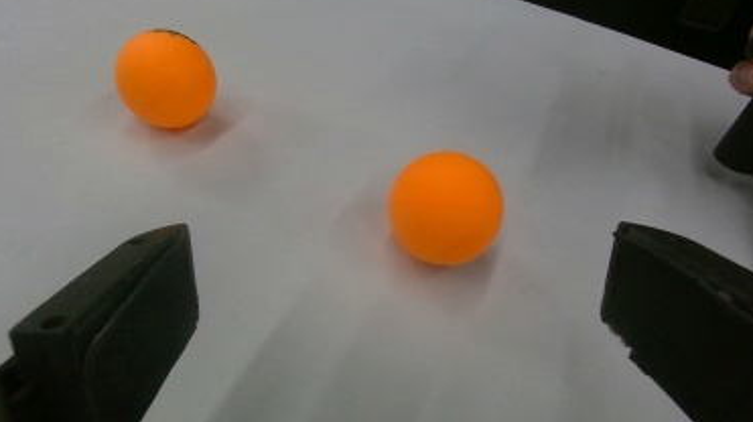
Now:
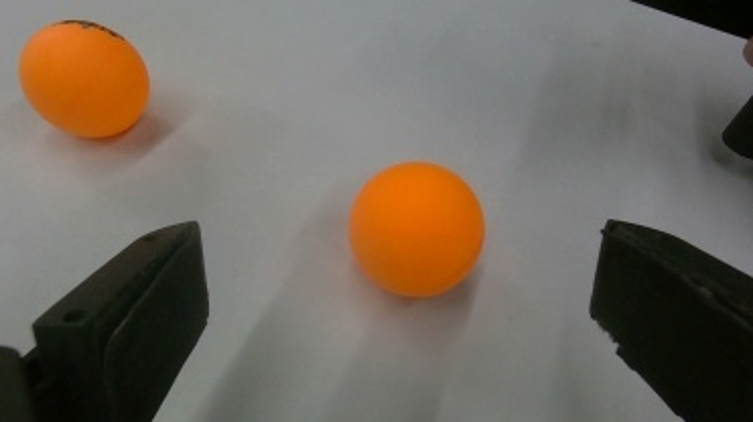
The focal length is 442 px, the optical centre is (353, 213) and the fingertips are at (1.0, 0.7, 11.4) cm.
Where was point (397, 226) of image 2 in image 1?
[432, 199]
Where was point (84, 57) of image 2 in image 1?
[167, 60]
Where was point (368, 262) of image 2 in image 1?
[404, 232]
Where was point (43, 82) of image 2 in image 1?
[132, 78]
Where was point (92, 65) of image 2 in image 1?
[173, 67]
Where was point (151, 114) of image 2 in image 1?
[215, 112]
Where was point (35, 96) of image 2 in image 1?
[124, 90]
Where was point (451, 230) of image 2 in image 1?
[477, 206]
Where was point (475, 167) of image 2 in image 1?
[494, 169]
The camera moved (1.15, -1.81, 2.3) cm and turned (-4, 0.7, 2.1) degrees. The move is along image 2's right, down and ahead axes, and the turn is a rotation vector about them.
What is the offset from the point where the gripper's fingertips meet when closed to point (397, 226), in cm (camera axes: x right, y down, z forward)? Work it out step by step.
Match in image 1: (432, 199)
Lens distortion: small
Corrected for the turn = (432, 199) rotated by (4, -0.7, -2.1) degrees = (426, 165)
Shift in y = 165 - 226 = -61 px
Pixels from centre = 165 - 213 = -48 px
Depth = (focal length × move down - pixels from centre × move ahead) / shift = (442 × (-1.81) - (-48) × 2.3) / (-61) = (-800.02 - (-110.4)) / (-61) = -689.62 / (-61) = 11.3 cm
Right of the camera = (x - centre x) × depth / focal length = (397 - 353) × 11.3 / 442 = 1.1 cm
Down from the camera = (y - centre y) × depth / focal length = (226 - 213) × 11.3 / 442 = 0.3 cm
From the fingertips = (right, down, depth) - fingertips = (1.1, 0.3, 11.3) - (1.0, 0.7, 11.4) = (0.1, -0.4, -0.1) cm
Is that point where the fingertips would close? yes
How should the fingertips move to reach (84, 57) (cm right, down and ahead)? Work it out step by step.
Match in image 1: (167, 60)
Lens distortion: small
Corrected for the turn = (167, 60) rotated by (4, -0.7, -2.1) degrees = (149, 31)
Shift in x = 149 - 84 = 65 px
Pixels from centre = 149 - 353 = -204 px
Depth = (focal length × move right - pixels from centre × move ahead) / shift = (442 × 1.15 - (-204) × 2.3) / 65 = (508.3 - (-469.2)) / 65 = 977.5 / 65 = 15.0 cm
Right of the camera = (x - centre x) × depth / focal length = (84 - 353) × 15.0 / 442 = -9.1 cm
Down from the camera = (y - centre y) × depth / focal length = (57 - 213) × 15.0 / 442 = -5.3 cm
From the fingertips = (right, down, depth) - fingertips = (-9.1, -5.3, 15.0) - (1.0, 0.7, 11.4) = (-10.1, -6.0, 3.6) cm
Is that point where the fingertips would close? no
